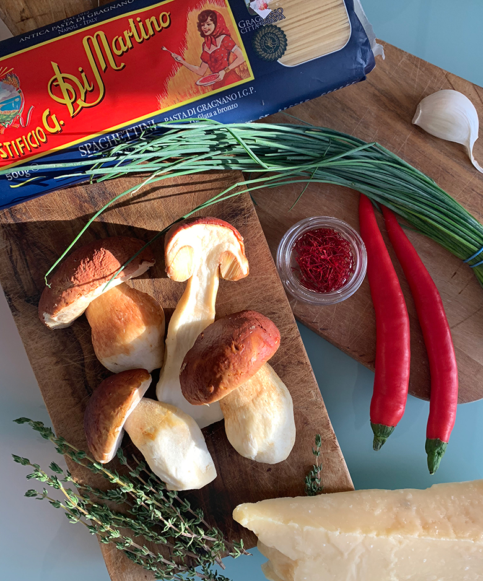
The segment joining the thyme sprig located at (314, 471) and the red chili pepper located at (432, 342) has a length of 8.6 cm.
Tip to tip, the red chili pepper located at (432, 342) measures about 13.2 cm.
The real-world distance between the porcini mushroom located at (197, 299) and the glass jar located at (293, 269) is approximately 5.5 cm.
The estimated length of the porcini mushroom located at (197, 299) is 8.8 cm.
Of the mushroom cap located at (90, 277) and the glass jar located at (293, 269), the one farther from the camera is the glass jar.
In reality, the red chili pepper located at (432, 342) is 1.3 cm wide.
